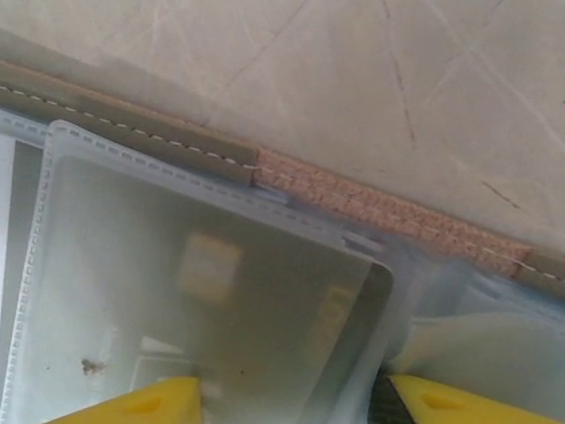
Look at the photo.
[request] How far does the camera sit from the greyish credit card @ (264, 309) (centimeters)?
[reply] About 8.4 centimetres
[request] Let me check the distance from the greyish credit card @ (264, 309) to the point at (512, 339). [centimeters]
[reply] About 3.7 centimetres
[request] Estimate how far from the lens the point at (319, 106) is. [centimeters]
[reply] About 7.9 centimetres
[request] Give me the range from the camera to the point at (497, 14). [centimeters]
[reply] About 6.9 centimetres
[request] The point at (7, 284) closer than 4 centimetres to the lens? Write 1 for yes and 0 for no.
[reply] 0
[request] What's the range from the camera to the point at (368, 146) (centimeters)?
[reply] About 7.9 centimetres
[request] Depth of the point at (38, 181) from the viewer (centimeters)?
[reply] About 8.7 centimetres
